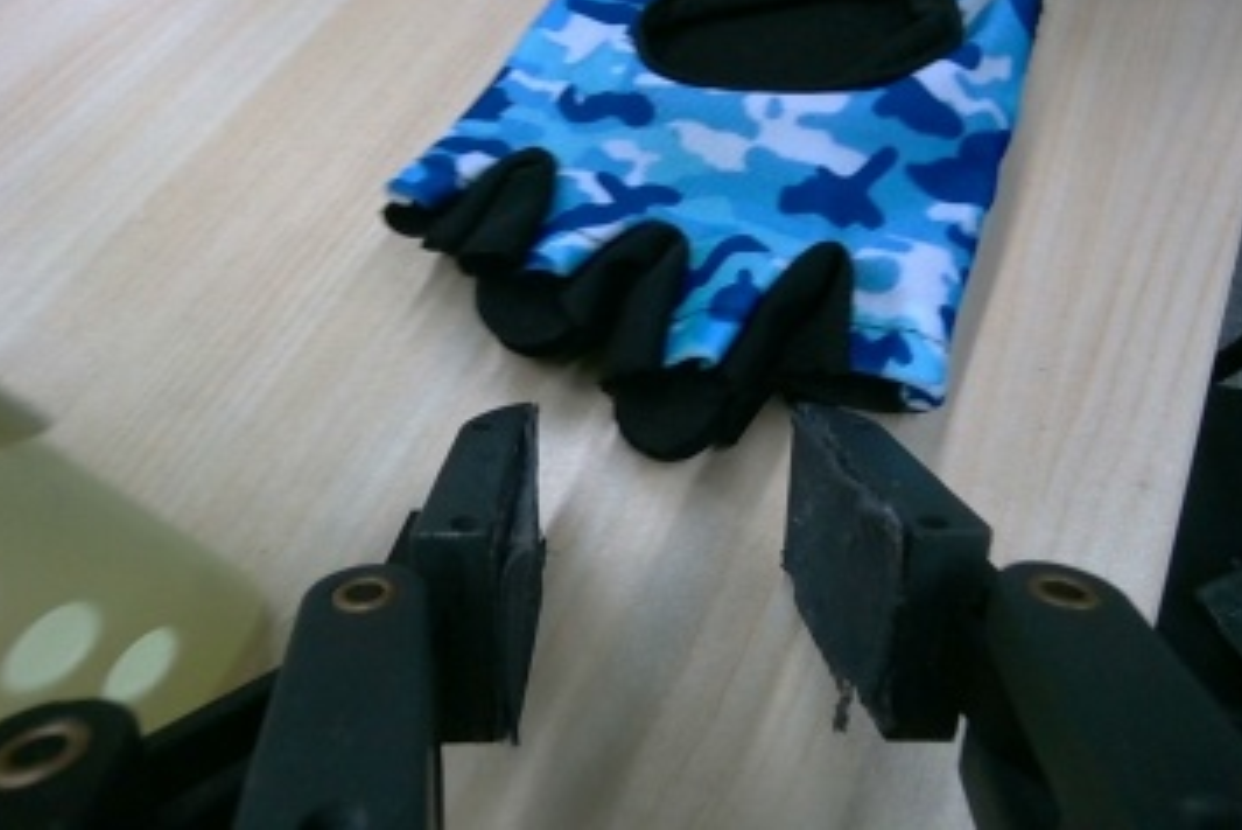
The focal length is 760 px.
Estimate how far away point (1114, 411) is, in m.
0.120
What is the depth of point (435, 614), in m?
0.069
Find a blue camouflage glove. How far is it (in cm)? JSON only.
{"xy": [704, 190], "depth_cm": 11.9}
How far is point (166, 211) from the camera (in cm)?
15.2
